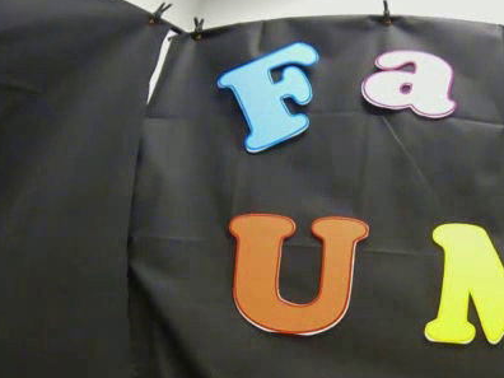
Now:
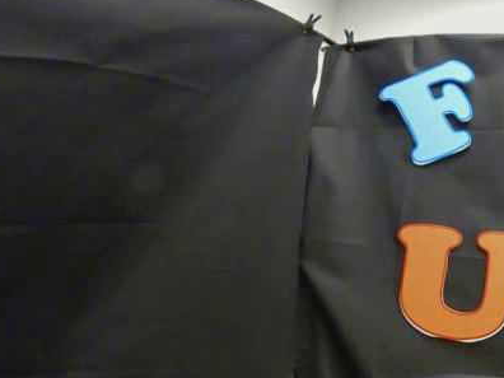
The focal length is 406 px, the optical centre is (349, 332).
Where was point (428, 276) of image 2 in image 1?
[261, 269]
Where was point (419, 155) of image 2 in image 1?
[252, 142]
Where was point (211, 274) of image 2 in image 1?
[37, 283]
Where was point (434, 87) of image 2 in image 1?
[275, 71]
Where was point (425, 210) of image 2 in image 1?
[257, 199]
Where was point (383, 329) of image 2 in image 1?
[219, 327]
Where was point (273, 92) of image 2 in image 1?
[106, 85]
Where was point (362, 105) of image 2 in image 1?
[200, 93]
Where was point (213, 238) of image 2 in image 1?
[36, 244]
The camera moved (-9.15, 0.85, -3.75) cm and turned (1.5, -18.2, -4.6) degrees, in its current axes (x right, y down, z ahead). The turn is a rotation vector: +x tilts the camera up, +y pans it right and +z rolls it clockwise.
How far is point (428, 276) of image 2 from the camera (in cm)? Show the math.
Match in image 1: (261, 269)
Lens distortion: too large to triangulate
Estimated depth ≈ 97.7 cm
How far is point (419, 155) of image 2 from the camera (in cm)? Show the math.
Match in image 1: (252, 142)
Lens distortion: too large to triangulate
Estimated depth ≈ 95.7 cm
